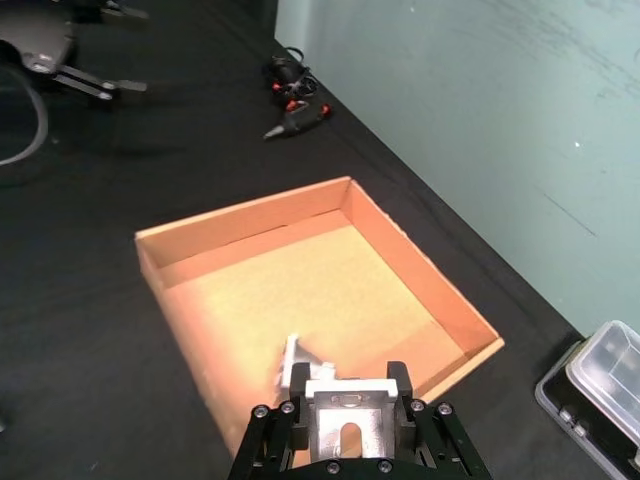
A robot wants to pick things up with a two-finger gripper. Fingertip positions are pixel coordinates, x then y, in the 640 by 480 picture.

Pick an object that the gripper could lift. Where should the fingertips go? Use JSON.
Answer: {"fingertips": [[397, 393], [425, 431]]}

